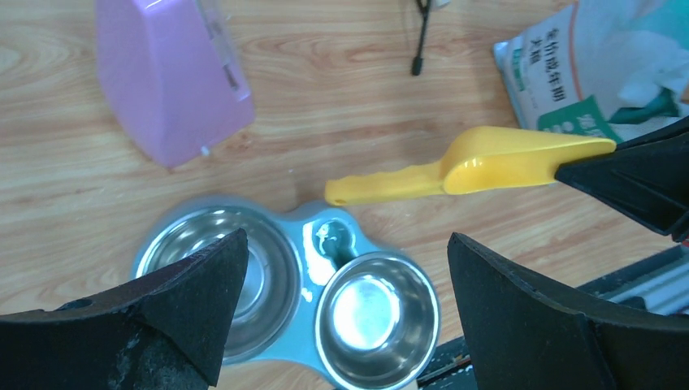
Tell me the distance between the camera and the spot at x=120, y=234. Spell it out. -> Thirty-two centimetres
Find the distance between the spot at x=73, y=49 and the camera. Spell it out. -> Thirty-two centimetres
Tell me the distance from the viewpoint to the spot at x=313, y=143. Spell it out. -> Thirty-nine centimetres
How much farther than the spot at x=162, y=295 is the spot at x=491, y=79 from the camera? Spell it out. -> Forty-one centimetres
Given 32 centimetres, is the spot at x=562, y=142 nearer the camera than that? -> Yes
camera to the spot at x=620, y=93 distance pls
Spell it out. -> Thirty-four centimetres
